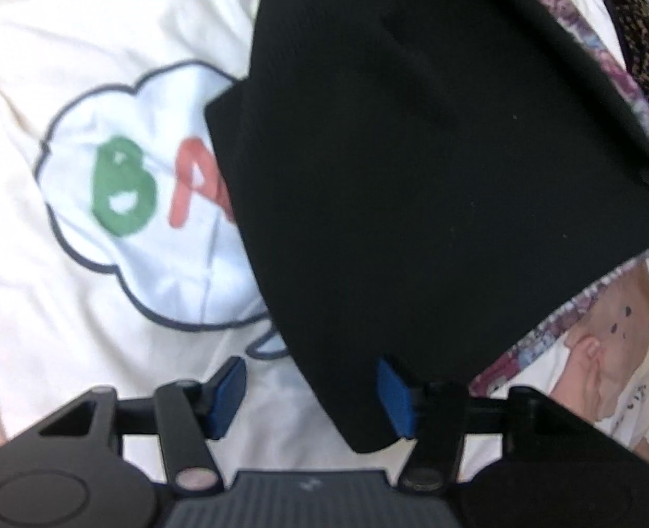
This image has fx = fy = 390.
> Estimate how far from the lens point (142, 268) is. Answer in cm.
15.5 centimetres
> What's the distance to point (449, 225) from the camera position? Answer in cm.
20.0 centimetres
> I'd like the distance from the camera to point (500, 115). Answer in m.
0.217 metres
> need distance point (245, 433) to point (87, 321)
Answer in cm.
9.0 centimetres
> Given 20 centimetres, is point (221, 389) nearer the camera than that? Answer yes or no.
yes
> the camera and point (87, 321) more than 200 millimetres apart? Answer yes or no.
no
